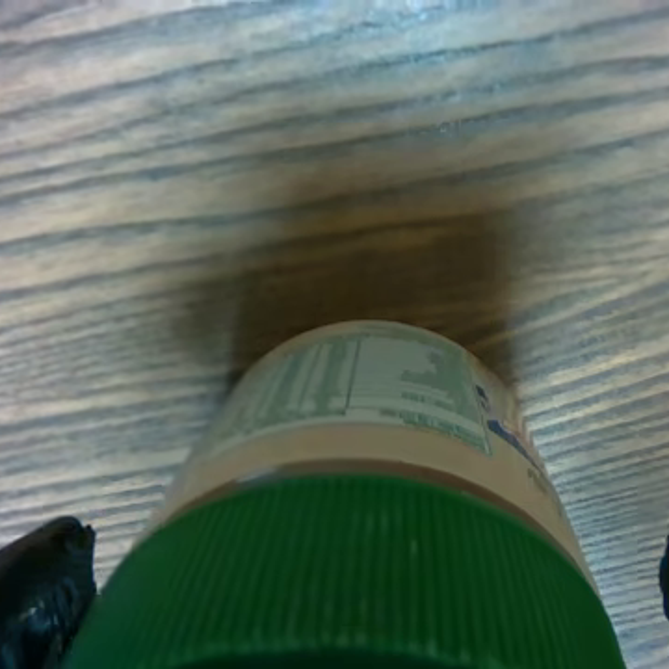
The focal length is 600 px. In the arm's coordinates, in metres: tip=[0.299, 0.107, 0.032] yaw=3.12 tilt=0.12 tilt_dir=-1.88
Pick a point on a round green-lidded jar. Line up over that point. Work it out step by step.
Round green-lidded jar: at (359, 541)
Spot straight below the gripper: (388, 434)
Error right in the picture ≈ -0.005 m
Error up in the picture ≈ 0.024 m (measured parallel to the ground, though from here the point appears below the landing spot)
Picture right, in the arm's axes = (cos(yaw), sin(yaw)) = (cos(3.12), sin(3.12)) = (-1.000, 0.022)
Picture up, in the arm's axes = (-sin(yaw), cos(yaw)) = (-0.022, -1.000)
Move = error right × picture right + error up × picture up = -0.005 × (-1.000, 0.022) + 0.024 × (-0.022, -1.000) = (0.004, -0.024) m
Goal = tip + move = (0.299, 0.107) + (0.004, -0.024) = (0.303, 0.083) m
Distance to move = √(0.004² + (-0.024)²) = 0.024 m
Lined up to begin with (within 0.02 m)? 0.024 ≥ 0.02, so no
